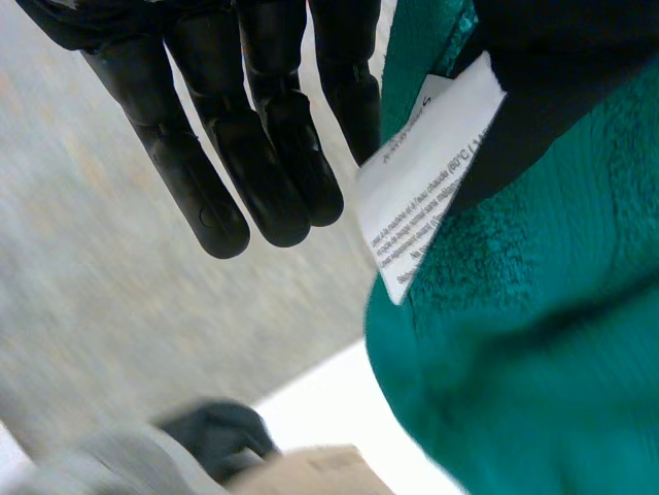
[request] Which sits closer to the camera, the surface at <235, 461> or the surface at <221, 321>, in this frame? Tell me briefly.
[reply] The surface at <235, 461>, I think.
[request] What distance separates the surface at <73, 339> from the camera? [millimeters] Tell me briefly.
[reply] It's roughly 581 mm from the lens.
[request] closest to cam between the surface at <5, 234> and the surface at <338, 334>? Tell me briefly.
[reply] Going with the surface at <5, 234>.
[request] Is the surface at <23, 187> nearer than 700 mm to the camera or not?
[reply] yep
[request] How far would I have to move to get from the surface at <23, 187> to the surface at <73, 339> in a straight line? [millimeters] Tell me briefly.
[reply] 224 mm or so.
